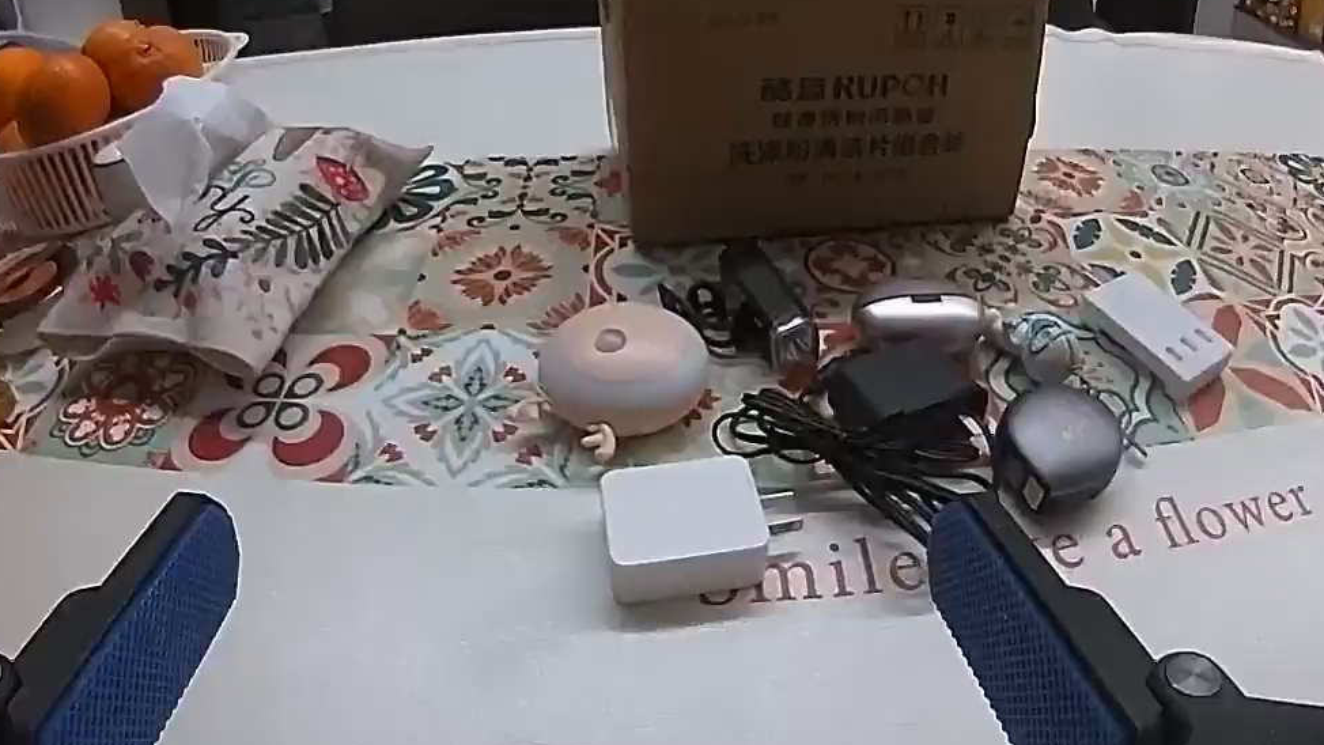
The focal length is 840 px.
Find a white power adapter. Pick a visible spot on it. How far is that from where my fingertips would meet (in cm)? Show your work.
Where the fingertips would meet: at (580, 480), depth ~ 13.1 cm
White power adapter: at (685, 525), depth ~ 26.9 cm
Forward = object depth - fingertip depth = 26.9 - 13.1 = 13.8 cm
Right of the fingertips ~ 3.5 cm
Down from the fingertips ~ 5.3 cm
Total distance = sqrt(forward**2 + right**2 + down**2) = sqrt(13.8**2 + 3.5**2 + 5.3**2) = 15.2 cm
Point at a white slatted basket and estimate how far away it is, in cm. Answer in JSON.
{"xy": [44, 193], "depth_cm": 50.4}
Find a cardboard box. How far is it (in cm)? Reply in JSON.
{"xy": [798, 76], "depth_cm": 39.3}
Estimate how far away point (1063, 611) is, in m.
0.08
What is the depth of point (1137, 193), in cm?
47.2
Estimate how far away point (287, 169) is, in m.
0.44
